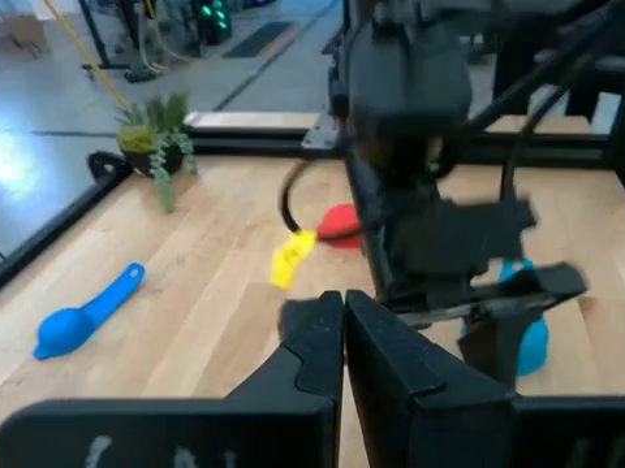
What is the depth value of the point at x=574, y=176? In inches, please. About 22.7in from the camera.
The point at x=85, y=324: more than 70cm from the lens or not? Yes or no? no
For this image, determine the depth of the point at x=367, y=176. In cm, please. It's roughly 27.6cm from the lens.
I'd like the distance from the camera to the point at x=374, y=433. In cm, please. I'd say 7.7cm.
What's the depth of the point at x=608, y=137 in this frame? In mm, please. Maybe 566mm.
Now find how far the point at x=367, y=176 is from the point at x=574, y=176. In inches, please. Around 17.4in, point to point.
